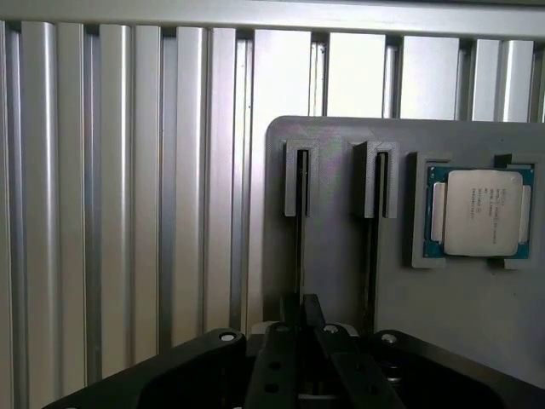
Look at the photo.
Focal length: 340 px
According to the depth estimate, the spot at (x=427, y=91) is one hundred seventy-nine millimetres from the camera.
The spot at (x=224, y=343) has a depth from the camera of ninety-eight millimetres.
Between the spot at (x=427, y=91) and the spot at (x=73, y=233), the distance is two hundred five millimetres.
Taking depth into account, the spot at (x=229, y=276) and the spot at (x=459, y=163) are one hundred thirty-five millimetres apart.
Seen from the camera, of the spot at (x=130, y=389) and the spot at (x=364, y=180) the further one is the spot at (x=364, y=180).
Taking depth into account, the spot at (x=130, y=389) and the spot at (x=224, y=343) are twenty-eight millimetres apart.
